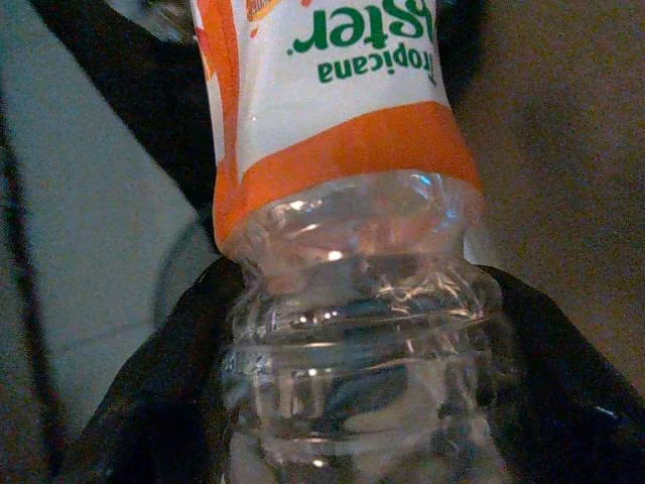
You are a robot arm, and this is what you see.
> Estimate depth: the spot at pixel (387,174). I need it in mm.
68 millimetres
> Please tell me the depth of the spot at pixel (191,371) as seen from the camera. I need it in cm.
6.2 centimetres
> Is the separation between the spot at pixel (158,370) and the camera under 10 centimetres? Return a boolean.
True
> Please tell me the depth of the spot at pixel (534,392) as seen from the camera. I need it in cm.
6.6 centimetres
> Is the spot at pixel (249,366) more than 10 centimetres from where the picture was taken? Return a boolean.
False
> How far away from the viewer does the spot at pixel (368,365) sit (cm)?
6.6 centimetres
